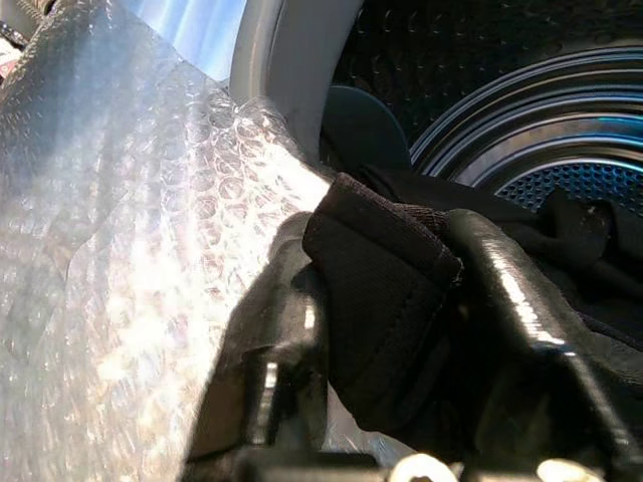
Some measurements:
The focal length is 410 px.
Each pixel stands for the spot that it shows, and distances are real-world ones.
**For the log: distance between pixel (3, 125) and pixel (591, 153)? Roughly is fine.**
roughly 66 centimeters

**In terms of distance from the camera, does pixel (150, 79) exceed pixel (149, 203)? (yes/no)**
yes

**Is pixel (3, 125) at a shallower depth than pixel (226, 54)? (yes/no)**
no

**Estimate depth: pixel (92, 446). Roughly is fine.**
roughly 10 centimeters

**How much is the distance from pixel (150, 79) to pixel (92, 446)? Roughly is fine.**
roughly 14 centimeters

**what is distance between pixel (226, 54) and pixel (149, 203)
Roughly is fine.**
roughly 8 centimeters

**Please tell me the depth of pixel (494, 178) as seen from the camera. Roughly is fine.**
roughly 61 centimeters

**Depth estimate for pixel (591, 153), please. Roughly is fine.**
roughly 57 centimeters

